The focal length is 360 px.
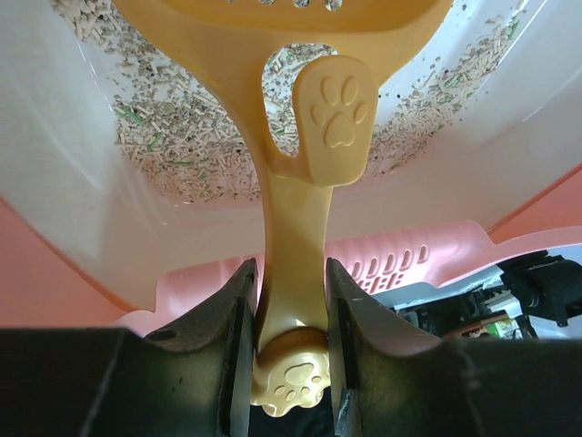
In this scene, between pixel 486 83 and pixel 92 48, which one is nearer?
pixel 92 48

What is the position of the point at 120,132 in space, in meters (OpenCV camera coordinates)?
(-0.097, -0.048, 0.195)

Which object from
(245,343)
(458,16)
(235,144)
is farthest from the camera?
(235,144)

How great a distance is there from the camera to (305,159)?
9.4 centimetres

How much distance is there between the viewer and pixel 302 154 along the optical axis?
3.67 inches

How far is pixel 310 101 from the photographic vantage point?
8.6 centimetres

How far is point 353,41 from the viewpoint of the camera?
9.4 centimetres

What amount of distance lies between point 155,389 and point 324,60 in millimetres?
74

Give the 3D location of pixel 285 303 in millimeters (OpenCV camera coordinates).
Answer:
(-4, 28, 121)

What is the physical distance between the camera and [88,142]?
0.191 m

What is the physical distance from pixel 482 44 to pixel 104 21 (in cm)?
19.9

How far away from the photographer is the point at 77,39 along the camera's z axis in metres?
0.146

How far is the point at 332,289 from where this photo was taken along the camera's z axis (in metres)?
0.110

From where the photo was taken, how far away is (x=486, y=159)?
260 millimetres

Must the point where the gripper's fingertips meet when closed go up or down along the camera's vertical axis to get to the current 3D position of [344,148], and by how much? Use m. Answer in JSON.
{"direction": "up", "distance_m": 0.038}

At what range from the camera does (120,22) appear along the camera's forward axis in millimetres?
146

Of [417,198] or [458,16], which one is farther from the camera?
[417,198]

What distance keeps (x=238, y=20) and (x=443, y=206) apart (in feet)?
0.794

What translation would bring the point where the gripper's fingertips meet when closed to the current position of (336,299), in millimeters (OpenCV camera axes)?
(14, 3, -49)

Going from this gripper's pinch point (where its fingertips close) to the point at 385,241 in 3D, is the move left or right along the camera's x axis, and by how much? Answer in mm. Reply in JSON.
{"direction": "right", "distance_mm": 60}

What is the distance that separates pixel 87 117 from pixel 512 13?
233 mm

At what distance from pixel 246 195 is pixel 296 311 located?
17.7 centimetres

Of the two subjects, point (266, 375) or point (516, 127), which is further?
point (516, 127)

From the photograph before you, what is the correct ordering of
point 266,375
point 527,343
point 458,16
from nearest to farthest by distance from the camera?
point 527,343 < point 266,375 < point 458,16

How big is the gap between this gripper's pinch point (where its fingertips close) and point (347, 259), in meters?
0.086

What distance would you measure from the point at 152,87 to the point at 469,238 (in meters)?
0.219

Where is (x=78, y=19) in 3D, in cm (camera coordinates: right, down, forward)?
(-8.6, -7.9, 13.9)
